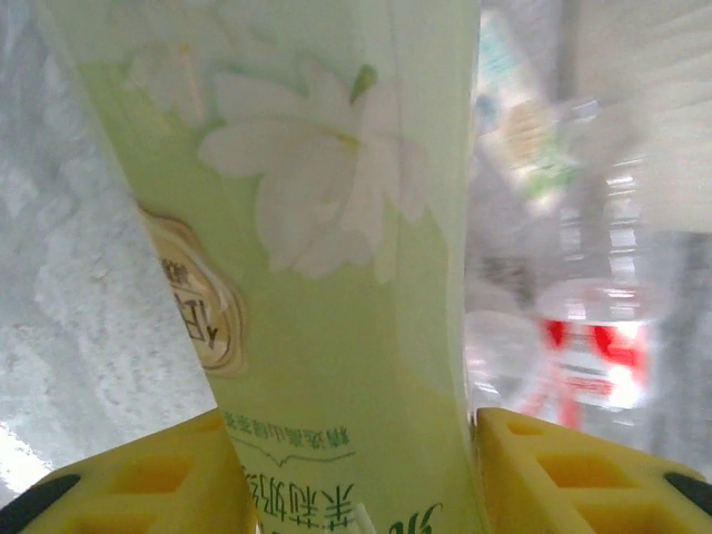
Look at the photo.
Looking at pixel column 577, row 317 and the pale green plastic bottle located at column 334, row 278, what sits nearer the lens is the pale green plastic bottle located at column 334, row 278.
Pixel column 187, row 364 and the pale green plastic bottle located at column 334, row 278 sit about 12 cm from each other.
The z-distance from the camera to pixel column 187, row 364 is 16 cm.
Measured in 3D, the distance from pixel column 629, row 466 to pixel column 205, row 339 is 6 cm.
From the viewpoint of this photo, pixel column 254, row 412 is 6 cm away.
